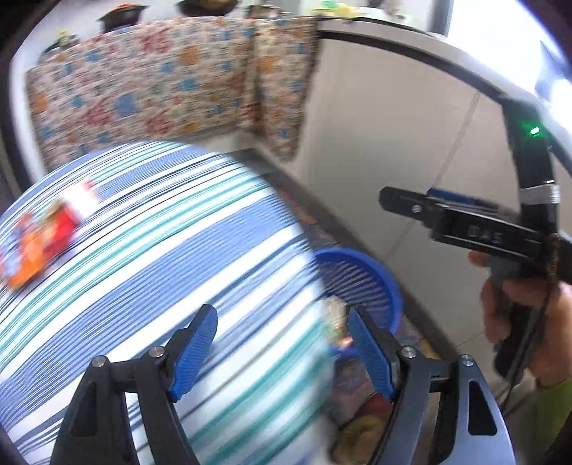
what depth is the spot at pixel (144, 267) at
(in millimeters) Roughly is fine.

174 millimetres.

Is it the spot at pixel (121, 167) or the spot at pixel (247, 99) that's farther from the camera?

It's the spot at pixel (247, 99).

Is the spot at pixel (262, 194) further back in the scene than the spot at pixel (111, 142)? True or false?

false

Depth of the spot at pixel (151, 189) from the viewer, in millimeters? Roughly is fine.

The spot at pixel (151, 189) sits about 250 millimetres away.

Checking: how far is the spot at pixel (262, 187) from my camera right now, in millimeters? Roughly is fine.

It's roughly 286 millimetres from the lens.

